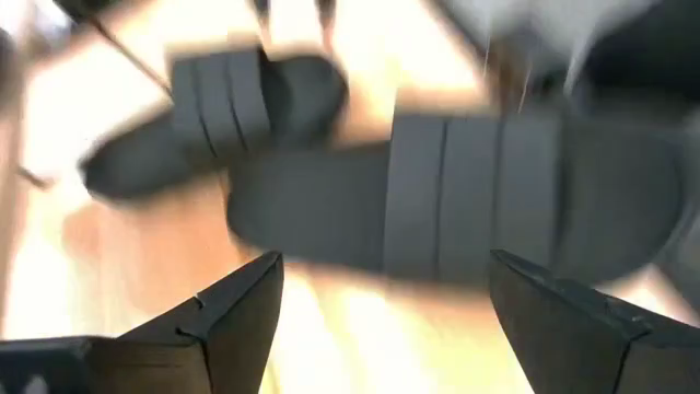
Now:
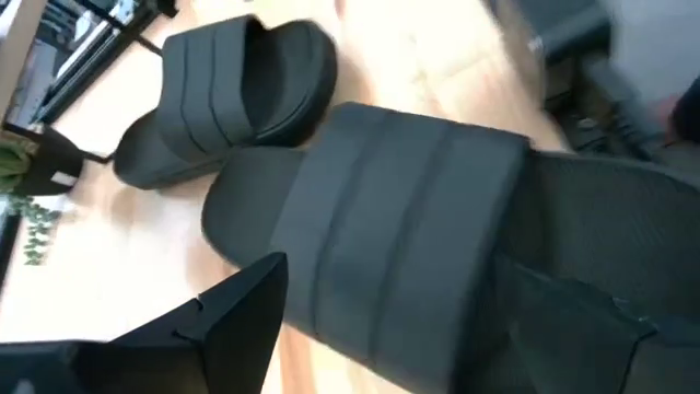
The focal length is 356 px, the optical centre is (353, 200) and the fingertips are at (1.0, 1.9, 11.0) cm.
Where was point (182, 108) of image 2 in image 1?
[197, 115]
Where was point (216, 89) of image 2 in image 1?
[234, 100]
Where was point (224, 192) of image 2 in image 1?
[246, 192]
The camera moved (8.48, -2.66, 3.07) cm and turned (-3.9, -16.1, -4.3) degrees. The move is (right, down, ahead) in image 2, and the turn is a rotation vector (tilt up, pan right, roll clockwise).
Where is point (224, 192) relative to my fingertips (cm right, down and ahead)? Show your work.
In image 1: (246, 192)
Lens distortion: small
Without the rotation = (246, 192) rotated by (3.9, 16.1, 4.3) degrees = (351, 164)
Parallax in x = 351 − 224 = 127 px
Pixels from centre = 351 − 353 = -2 px
Depth = (focal length × move right − pixels from centre × move ahead) ÷ parallax = (356 × 8.48 − (-2) × 3.07) ÷ 127 = (3018.88 − (-6.14)) ÷ 127 = 3025.02 ÷ 127 = 23.8 cm
Right of the camera = (x − centre x) × depth ÷ focal length = (224 − 353) × 23.8 ÷ 356 = -8.6 cm
Down from the camera = (y − centre y) × depth ÷ focal length = (192 − 200) × 23.8 ÷ 356 = -0.5 cm
Offset = (right, down, depth) − fingertips = (-8.6, -0.5, 23.8) − (1.0, 1.9, 11.0) = (-9.6, -2.4, 12.8) cm
Between the fingers? no
